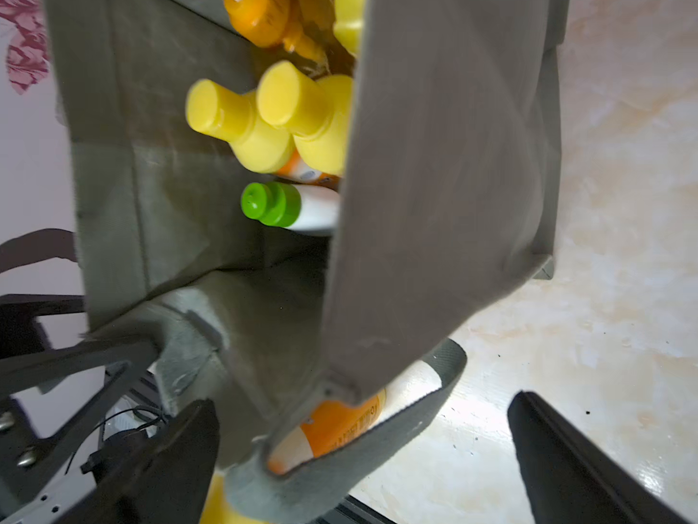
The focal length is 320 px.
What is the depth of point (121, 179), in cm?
19.1
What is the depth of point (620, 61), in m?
0.285
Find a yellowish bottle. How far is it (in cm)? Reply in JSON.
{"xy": [221, 112], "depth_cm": 18.0}
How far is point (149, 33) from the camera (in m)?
0.196
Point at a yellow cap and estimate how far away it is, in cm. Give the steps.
Position in the image: (295, 105)
Endpoints: (273, 126), (311, 79)
Span in pixels = sqrt((311 - 273)**2 + (126 - 79)**2) = 60 px
Actual span ~ 2.9 cm
Depth = focal length * actual span / span in pixels = 320 * 2.9 / 60 = 15.5 cm
